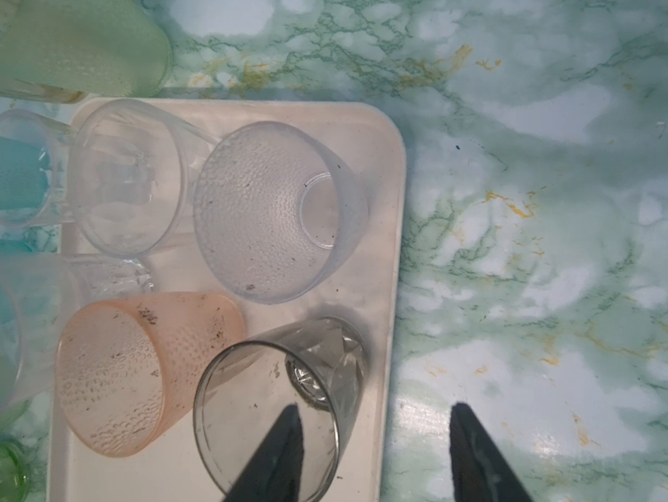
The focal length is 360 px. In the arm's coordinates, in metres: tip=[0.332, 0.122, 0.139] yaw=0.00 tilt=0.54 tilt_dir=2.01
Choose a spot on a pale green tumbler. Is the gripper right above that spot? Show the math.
Pale green tumbler: pixel (24, 16)
Where the gripper would land: (421, 310)
Offset right in the image ≈ -0.181 m
Offset up in the image ≈ 0.145 m
Image right, in the arm's axes = (cos(yaw), sin(yaw)) = (cos(0.00), sin(0.00)) = (1.000, 0.000)
Image up, in the arm's axes = (-sin(yaw), cos(yaw)) = (0.000, 1.000)
Move = offset right * image right + offset up * image up = -0.181 * (1.000, 0.000) + 0.145 * (0.000, 1.000) = (-0.181, 0.145) m
New position = tip + move = (0.332, 0.122) + (-0.181, 0.145) = (0.151, 0.267) m
Length of the move = sqrt((-0.181)^2 + 0.145^2) = 0.232 m
Lined up (within 0.02 m)? 0.232 >= 0.02, so no
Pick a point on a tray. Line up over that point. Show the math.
Tray: pixel (141, 500)
Where the gripper would land: (421, 310)
Offset right in the image ≈ -0.219 m
Offset up in the image ≈ -0.148 m
Image right, in the arm's axes = (cos(yaw), sin(yaw)) = (cos(0.00), sin(0.00)) = (1.000, 0.000)
Image up, in the arm's axes = (-sin(yaw), cos(yaw)) = (0.000, 1.000)
Move = offset right * image right + offset up * image up = -0.219 * (1.000, 0.000) + (-0.148) * (0.000, 1.000) = (-0.219, -0.148) m
New position = tip + move = (0.332, 0.122) + (-0.219, -0.148) = (0.113, -0.026) m
Length of the move = sqrt((-0.219)^2 + (-0.148)^2) = 0.264 m
Lined up already (within 0.02 m)? 0.264 >= 0.02, so no
